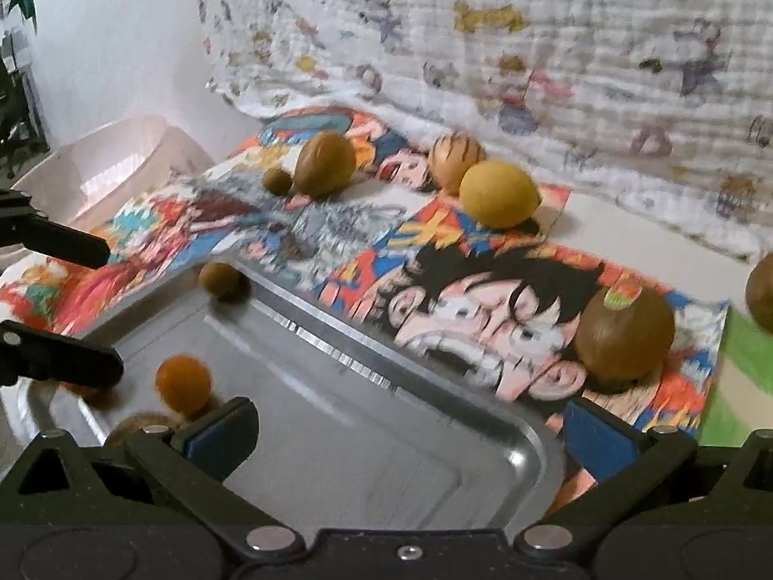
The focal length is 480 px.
To fit around the yellow round fruit located at [498, 192], the fingers should spread 6 cm.
The picture puts the metal tray at a depth of 24 cm.
By my estimate, the yellow round fruit located at [498, 192] is 36 cm from the camera.
